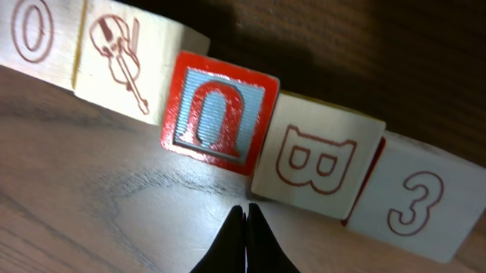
Is the strip of image to the left of the number block seen at (421, 204) wider than the strip to its right?
=> yes
Suppose the arm on whichever side of the frame is closer handles the number block seen at (421, 204). Is that the left-side arm?
=> no
